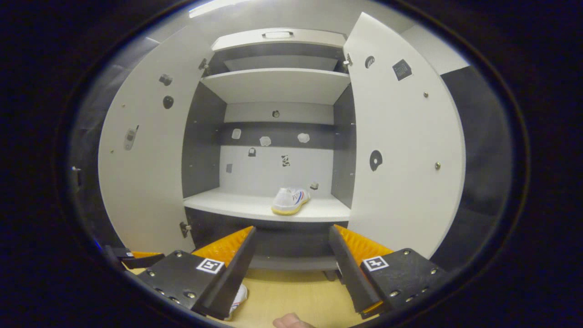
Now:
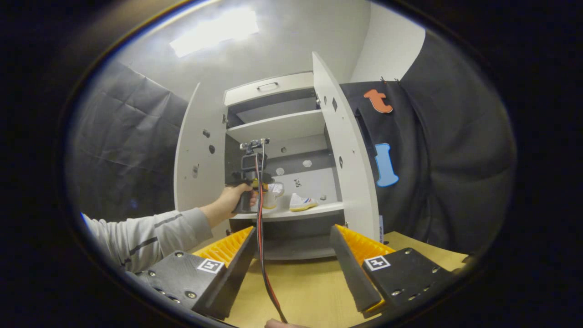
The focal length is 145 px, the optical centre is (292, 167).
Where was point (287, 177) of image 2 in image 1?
[273, 150]
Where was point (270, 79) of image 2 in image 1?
[285, 28]
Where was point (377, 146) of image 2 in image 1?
hidden
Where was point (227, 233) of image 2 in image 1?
[181, 227]
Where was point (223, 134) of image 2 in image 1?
[195, 82]
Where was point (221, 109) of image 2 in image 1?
[203, 53]
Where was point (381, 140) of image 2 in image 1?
hidden
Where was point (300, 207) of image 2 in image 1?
[290, 210]
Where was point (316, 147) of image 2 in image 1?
[320, 120]
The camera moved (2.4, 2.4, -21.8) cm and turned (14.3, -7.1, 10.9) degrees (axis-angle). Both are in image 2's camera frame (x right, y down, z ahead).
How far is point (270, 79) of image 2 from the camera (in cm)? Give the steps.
In image 1: (285, 28)
Lens distortion: too large to triangulate
Depth ≈ 67.3 cm
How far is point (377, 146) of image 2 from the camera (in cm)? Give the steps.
In image 1: hidden, so can't triangulate
Depth ≈ 85.0 cm
